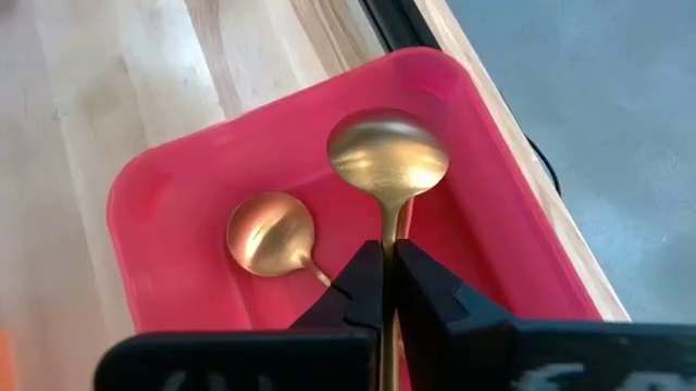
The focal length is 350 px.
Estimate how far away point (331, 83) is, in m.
0.12
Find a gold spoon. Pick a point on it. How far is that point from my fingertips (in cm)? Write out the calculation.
Where the fingertips would meet: at (388, 255), depth ≈ 10.9 cm
Gold spoon: at (272, 224), depth ≈ 15.0 cm
Forward = object depth − fingertip depth = 15.0 − 10.9 = 4.1 cm
Right of the fingertips ≈ -4.5 cm
Down from the fingertips ≈ -0.6 cm
Total distance = √(forward² + right² + down²) = √(4.1² + (-4.5)² + (-0.6)²) = 6.1 cm
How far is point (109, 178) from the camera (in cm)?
18.3
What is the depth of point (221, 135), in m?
0.12
